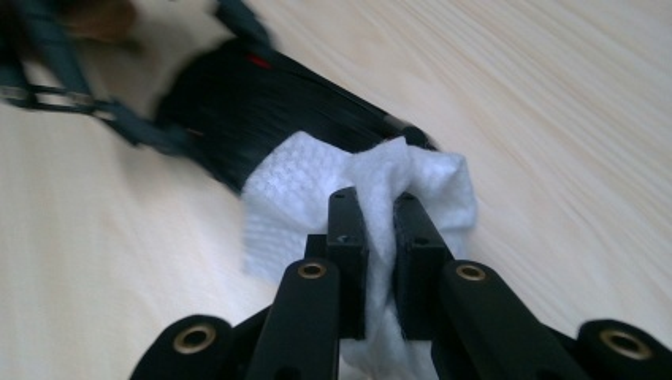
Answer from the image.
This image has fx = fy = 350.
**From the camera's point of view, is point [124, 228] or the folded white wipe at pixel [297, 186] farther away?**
The more distant is point [124, 228].

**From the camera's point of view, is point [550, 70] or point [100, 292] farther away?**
The more distant is point [550, 70].

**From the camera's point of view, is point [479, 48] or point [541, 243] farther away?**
The more distant is point [479, 48].

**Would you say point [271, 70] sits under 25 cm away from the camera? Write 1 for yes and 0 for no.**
1

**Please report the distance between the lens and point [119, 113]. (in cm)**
Looks like 15.4 cm.

